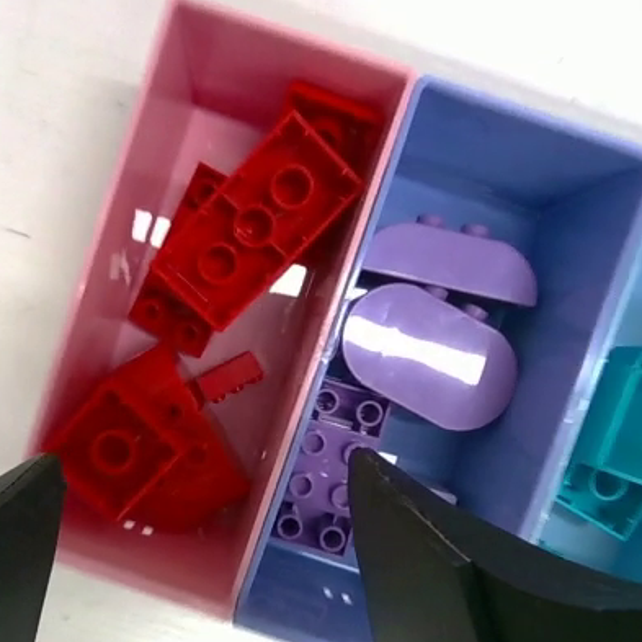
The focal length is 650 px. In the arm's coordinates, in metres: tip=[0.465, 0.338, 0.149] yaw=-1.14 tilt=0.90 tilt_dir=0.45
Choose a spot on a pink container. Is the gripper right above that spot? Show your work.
Pink container: at (221, 71)
Going straight down, the gripper lands at: (216, 444)
Gap right in the picture ≈ 0.003 m
Gap up in the picture ≈ 0.125 m
Picture right, in the arm's axes = (cos(yaw), sin(yaw)) = (cos(-1.14), sin(-1.14)) = (0.418, -0.909)
Picture up, in the arm's axes = (-sin(yaw), cos(yaw)) = (0.909, 0.418)
Move = gap right × picture right + gap up × picture up = 0.003 × (0.418, -0.909) + 0.125 × (0.909, 0.418) = (0.115, 0.050) m
Target = tip + move = (0.465, 0.338) + (0.115, 0.050) = (0.580, 0.388) m
Length of the move = √(0.115² + 0.050²) = 0.125 m
Lined up (within 0.02 m)? 0.125 ≥ 0.02, so no
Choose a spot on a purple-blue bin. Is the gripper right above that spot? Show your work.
Purple-blue bin: at (556, 196)
Going straight down, the gripper lands at: (216, 444)
Gap right in the picture ≈ 0.119 m
Gap up in the picture ≈ 0.085 m
Picture right, in the arm's axes = (cos(yaw), sin(yaw)) = (cos(-1.14), sin(-1.14)) = (0.418, -0.909)
Picture up, in the arm's axes = (-sin(yaw), cos(yaw)) = (0.909, 0.418)
Move = gap right × picture right + gap up × picture up = 0.119 × (0.418, -0.909) + 0.085 × (0.909, 0.418) = (0.127, -0.073) m
Target = tip + move = (0.465, 0.338) + (0.127, -0.073) = (0.592, 0.265) m
Length of the move = √(0.127² + (-0.073)²) = 0.146 m
Lined up (within 0.02 m)? 0.146 ≥ 0.02, so no
